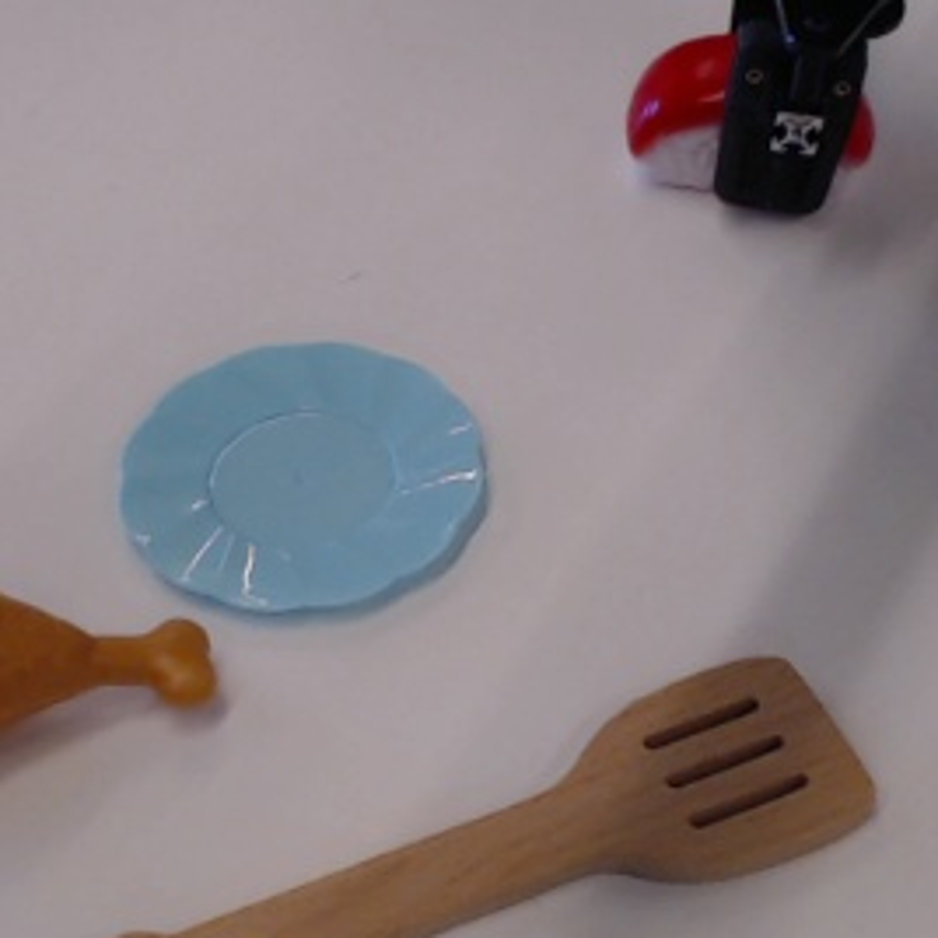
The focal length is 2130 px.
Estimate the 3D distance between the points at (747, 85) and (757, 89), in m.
0.003
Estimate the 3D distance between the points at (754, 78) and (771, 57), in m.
0.007
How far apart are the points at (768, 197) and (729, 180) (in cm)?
1.3
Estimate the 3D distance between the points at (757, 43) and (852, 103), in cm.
2.6
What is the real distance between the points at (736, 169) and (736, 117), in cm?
1.6
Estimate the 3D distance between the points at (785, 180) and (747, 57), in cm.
4.1
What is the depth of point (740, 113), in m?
0.490
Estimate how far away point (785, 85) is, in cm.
48.2
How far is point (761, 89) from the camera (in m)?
0.483
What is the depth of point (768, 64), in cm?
47.8
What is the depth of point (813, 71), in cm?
46.3
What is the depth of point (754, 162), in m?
0.510
